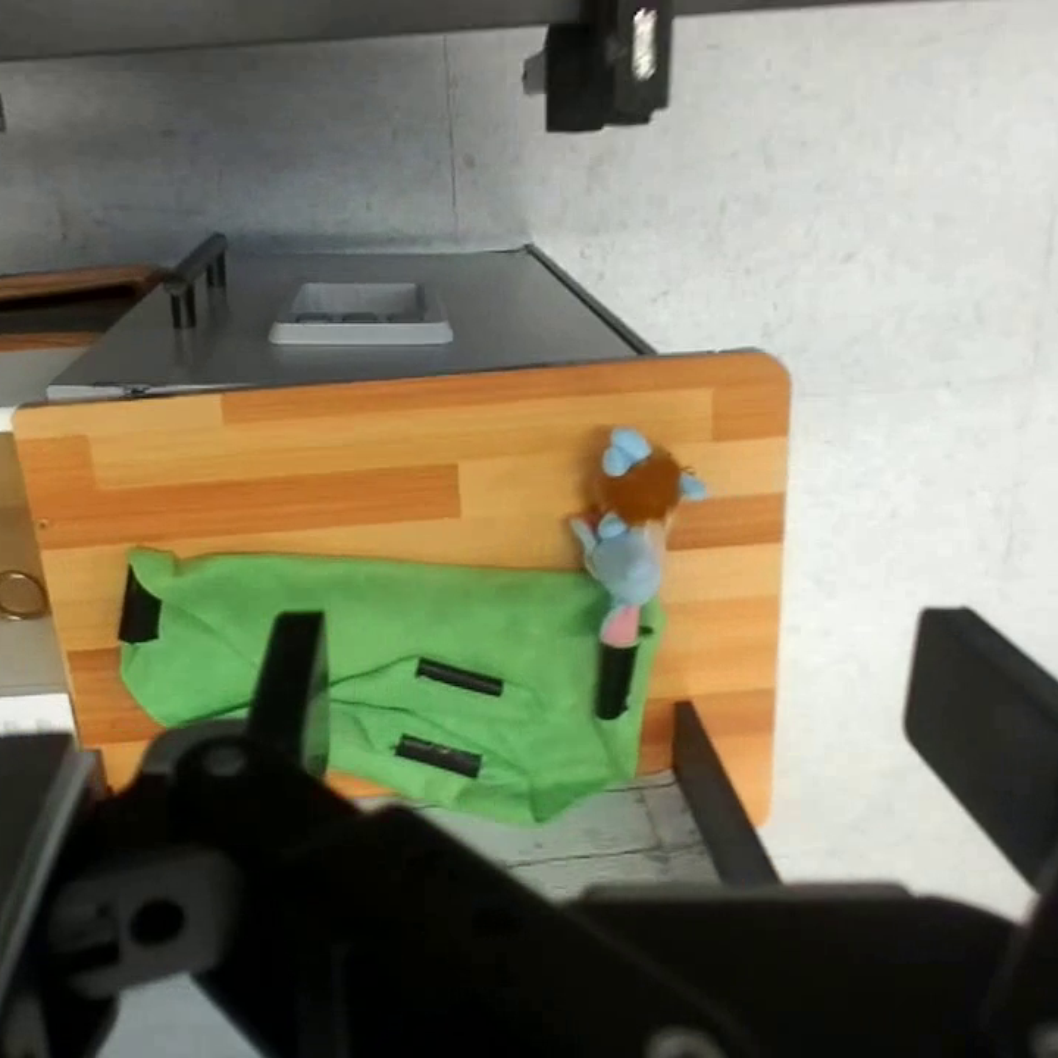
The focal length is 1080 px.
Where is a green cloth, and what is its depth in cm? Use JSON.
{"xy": [503, 622], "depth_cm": 58.2}
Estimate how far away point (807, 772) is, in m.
1.269
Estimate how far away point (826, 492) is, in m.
1.126
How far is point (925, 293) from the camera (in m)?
1.048
